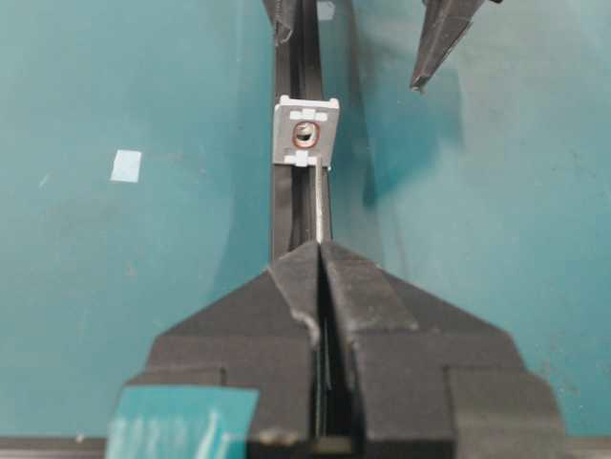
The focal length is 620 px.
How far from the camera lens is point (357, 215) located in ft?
0.84

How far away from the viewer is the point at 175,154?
0.876ft

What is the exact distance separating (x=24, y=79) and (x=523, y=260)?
235 millimetres

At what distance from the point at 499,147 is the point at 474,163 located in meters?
0.02

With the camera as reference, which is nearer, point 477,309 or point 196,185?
point 477,309

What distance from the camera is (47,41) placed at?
1.000 feet

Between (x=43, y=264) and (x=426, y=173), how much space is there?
16.3 cm

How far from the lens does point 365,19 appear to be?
350 mm

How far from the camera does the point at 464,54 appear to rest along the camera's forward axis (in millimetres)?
340

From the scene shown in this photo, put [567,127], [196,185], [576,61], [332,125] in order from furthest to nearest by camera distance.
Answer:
[576,61], [567,127], [196,185], [332,125]

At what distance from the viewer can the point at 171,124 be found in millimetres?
278

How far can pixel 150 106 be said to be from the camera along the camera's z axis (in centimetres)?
28.4

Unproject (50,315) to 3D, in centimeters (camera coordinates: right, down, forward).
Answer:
(-8.6, 2.6, 21.3)

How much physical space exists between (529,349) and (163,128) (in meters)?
0.18

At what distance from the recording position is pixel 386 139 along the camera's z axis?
11.39 inches

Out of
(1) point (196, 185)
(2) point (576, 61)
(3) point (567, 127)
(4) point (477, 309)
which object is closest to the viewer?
(4) point (477, 309)

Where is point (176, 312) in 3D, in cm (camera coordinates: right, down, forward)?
(-4.4, 2.6, 21.9)

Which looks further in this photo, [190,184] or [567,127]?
[567,127]

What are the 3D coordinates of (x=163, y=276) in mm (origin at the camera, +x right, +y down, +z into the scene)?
(-51, 14, 228)

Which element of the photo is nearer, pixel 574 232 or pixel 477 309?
pixel 477 309

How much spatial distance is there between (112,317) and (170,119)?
0.10 metres

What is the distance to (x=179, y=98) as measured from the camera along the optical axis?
290 mm

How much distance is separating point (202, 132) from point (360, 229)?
0.09m
